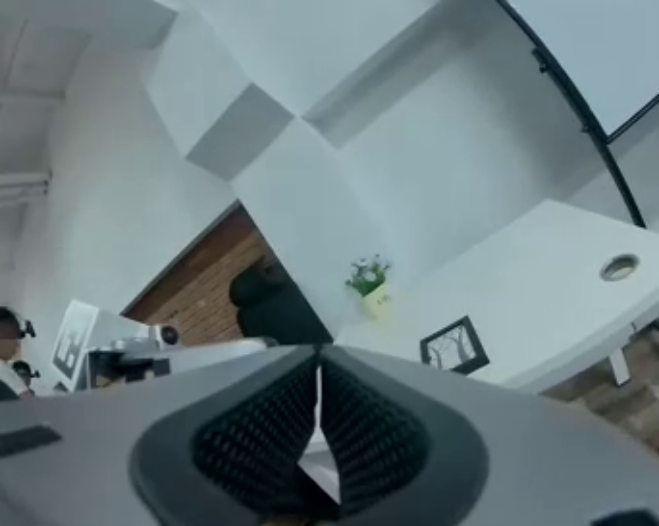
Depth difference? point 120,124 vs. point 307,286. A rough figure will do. 21 centimetres
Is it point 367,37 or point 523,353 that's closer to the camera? Point 523,353
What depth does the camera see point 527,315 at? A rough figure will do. 45 centimetres
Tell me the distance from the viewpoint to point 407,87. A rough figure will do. 94 centimetres
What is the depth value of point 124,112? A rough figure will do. 133 centimetres
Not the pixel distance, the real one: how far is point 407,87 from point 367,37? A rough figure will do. 24 centimetres
